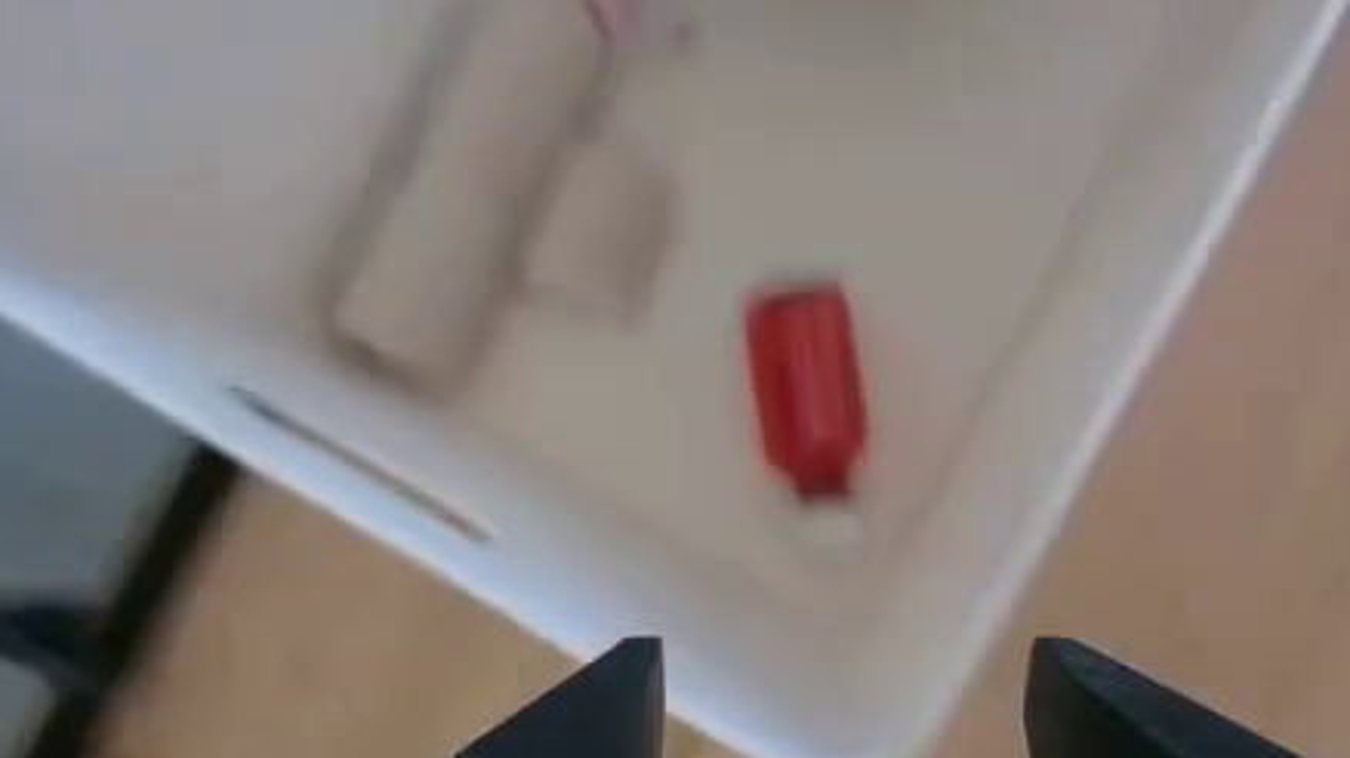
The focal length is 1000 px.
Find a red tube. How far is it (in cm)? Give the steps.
Location: (805, 389)
Opposite edges: (790, 288), (826, 500)
Span in the image = sqrt((826 - 790)**2 + (500 - 288)**2) = 215 px
Actual span ~ 8.5 cm
Distance = focal length * actual span / span in the image = 1000 * 8.5 / 215 = 39.5 cm
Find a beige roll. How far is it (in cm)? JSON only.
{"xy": [463, 217], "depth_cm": 38.8}
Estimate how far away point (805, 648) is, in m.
0.398
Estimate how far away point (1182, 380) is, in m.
0.393
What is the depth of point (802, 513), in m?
0.404
